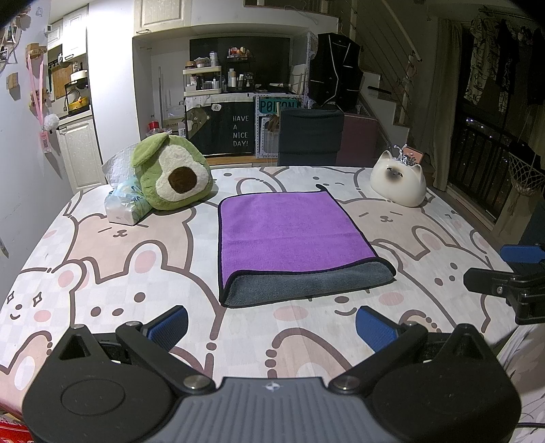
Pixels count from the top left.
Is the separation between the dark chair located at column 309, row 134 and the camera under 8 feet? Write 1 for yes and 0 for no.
1

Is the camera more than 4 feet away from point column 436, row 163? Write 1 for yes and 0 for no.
1

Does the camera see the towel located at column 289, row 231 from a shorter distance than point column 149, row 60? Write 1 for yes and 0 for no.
1

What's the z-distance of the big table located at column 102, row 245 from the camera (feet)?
I'd say 1.5 feet.

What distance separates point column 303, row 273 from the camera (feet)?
Estimated at 1.3 feet.

